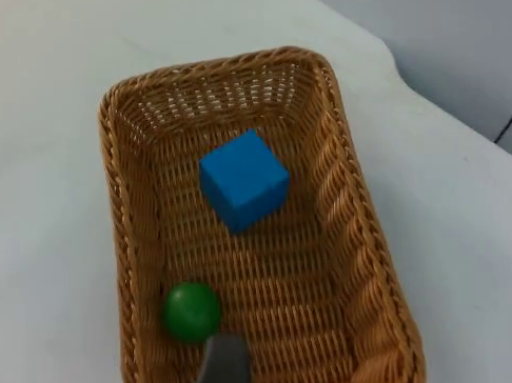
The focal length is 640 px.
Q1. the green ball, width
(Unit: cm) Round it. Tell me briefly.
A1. Just about 4 centimeters.

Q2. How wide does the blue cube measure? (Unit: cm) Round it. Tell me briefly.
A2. Roughly 6 centimeters.

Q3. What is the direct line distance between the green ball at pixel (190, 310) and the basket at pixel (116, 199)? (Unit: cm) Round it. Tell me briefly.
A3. About 10 centimeters, straight-line.

